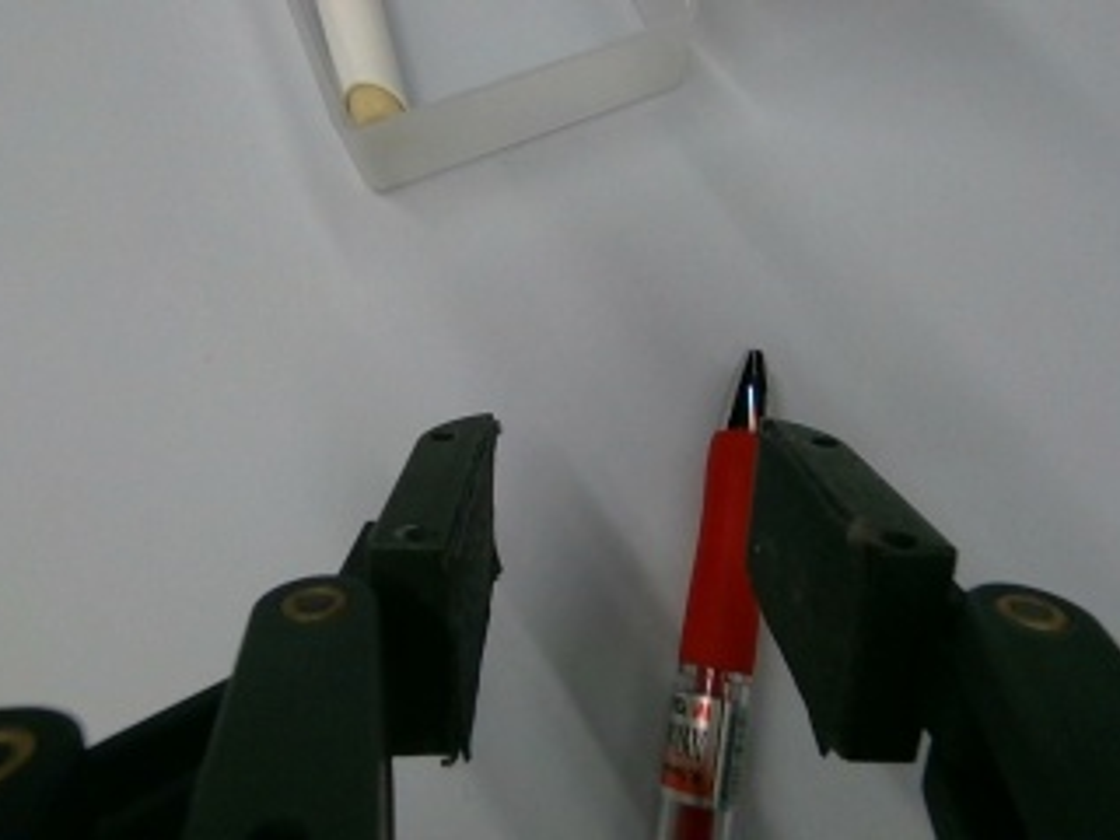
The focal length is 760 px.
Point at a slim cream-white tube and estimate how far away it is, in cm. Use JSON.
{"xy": [372, 103], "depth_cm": 14.6}
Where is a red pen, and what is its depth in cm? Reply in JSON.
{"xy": [701, 743], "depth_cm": 11.5}
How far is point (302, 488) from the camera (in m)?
0.138
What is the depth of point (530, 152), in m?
0.156
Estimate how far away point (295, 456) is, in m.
0.140
